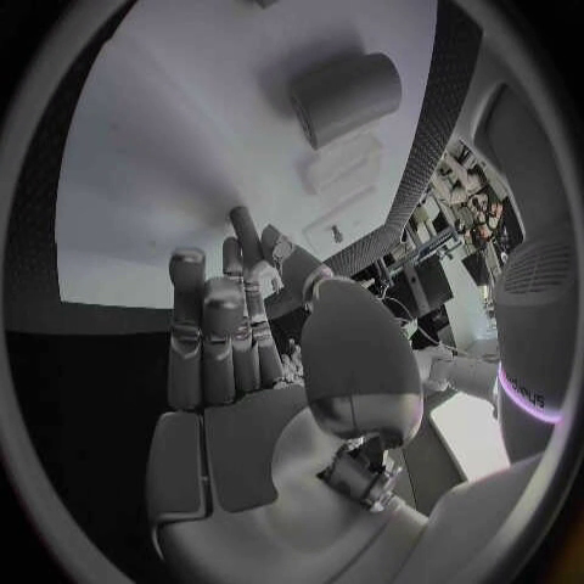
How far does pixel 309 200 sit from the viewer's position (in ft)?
0.54

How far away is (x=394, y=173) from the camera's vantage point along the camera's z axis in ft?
0.56

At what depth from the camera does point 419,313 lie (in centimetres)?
99.4

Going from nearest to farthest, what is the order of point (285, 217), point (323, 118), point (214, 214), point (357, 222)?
point (323, 118)
point (214, 214)
point (285, 217)
point (357, 222)

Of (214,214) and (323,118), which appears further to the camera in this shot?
(214,214)

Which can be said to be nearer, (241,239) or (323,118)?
(323,118)

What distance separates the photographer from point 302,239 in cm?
23.1

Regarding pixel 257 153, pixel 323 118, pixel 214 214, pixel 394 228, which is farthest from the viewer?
pixel 394 228

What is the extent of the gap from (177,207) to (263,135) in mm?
72

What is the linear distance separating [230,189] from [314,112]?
0.246 ft

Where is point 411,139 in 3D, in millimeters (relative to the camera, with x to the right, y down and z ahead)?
(139, -137, 121)

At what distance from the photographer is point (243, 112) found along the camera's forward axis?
2.79 inches

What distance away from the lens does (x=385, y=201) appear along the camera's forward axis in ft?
0.74

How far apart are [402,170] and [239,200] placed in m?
0.21

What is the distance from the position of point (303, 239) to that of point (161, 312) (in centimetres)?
25.9

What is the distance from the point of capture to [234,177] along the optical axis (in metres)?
0.10

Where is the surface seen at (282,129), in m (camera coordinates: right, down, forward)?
(-0.004, -0.088, 0.089)

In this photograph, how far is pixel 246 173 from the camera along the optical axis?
0.350 feet

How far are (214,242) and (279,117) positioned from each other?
4.20 inches

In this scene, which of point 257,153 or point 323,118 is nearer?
point 323,118

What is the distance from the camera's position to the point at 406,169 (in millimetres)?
176

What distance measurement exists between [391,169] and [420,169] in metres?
0.09

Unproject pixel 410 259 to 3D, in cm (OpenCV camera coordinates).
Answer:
(88.4, -18.3, 97.8)
